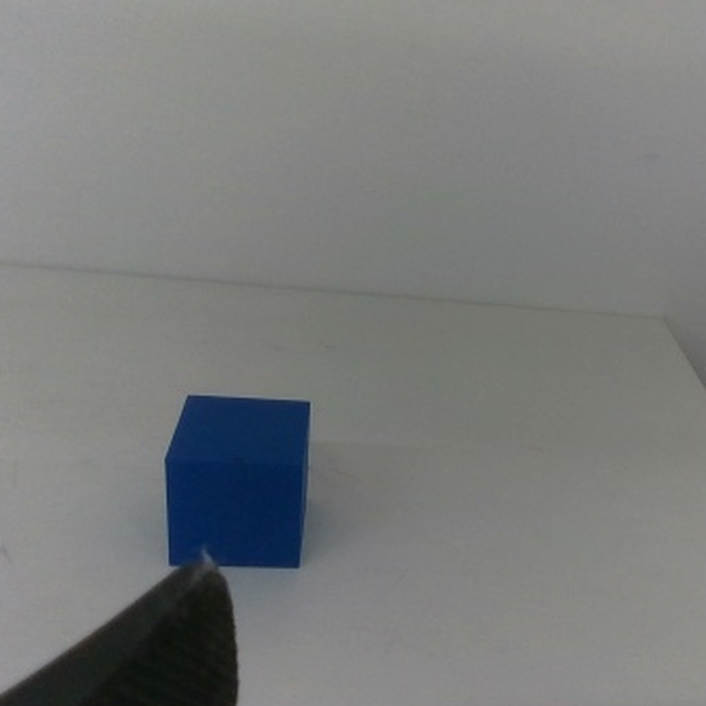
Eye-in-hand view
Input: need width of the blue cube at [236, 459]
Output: My estimate is 5.3 cm.
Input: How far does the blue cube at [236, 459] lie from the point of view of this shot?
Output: I'd estimate 36.2 cm.
